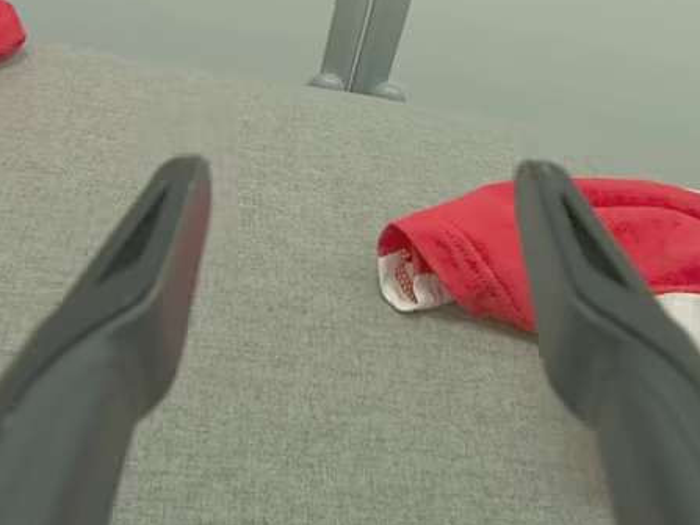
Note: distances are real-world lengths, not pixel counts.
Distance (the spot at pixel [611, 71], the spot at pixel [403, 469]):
659 mm
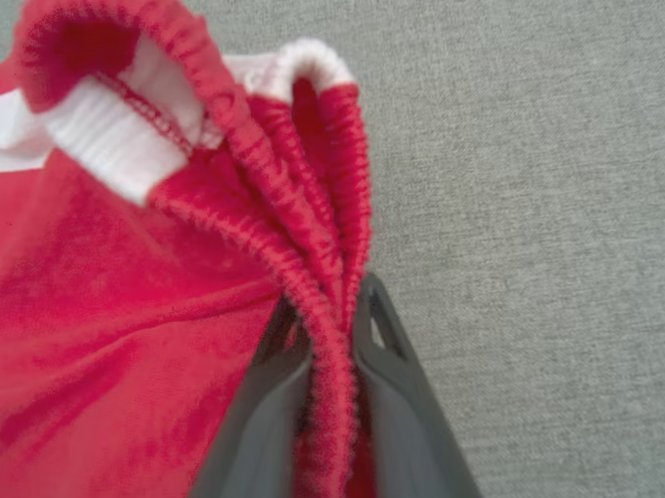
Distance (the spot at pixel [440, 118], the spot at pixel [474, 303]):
62 mm
